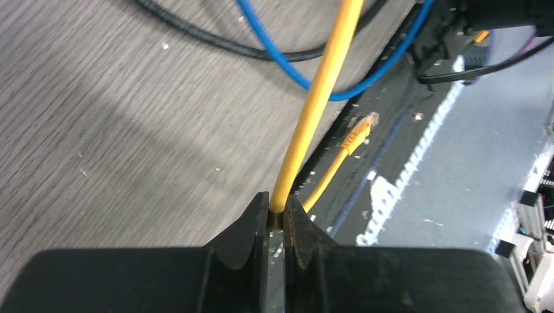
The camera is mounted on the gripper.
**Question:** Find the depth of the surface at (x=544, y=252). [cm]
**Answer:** 72.0

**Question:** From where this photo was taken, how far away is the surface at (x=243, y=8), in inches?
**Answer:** 6.4

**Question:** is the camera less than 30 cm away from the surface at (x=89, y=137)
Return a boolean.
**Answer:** True

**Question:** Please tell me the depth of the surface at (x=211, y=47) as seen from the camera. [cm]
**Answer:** 17.8

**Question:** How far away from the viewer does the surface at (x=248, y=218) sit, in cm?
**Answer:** 10.5

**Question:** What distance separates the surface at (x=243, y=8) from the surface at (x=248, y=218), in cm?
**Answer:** 11.5

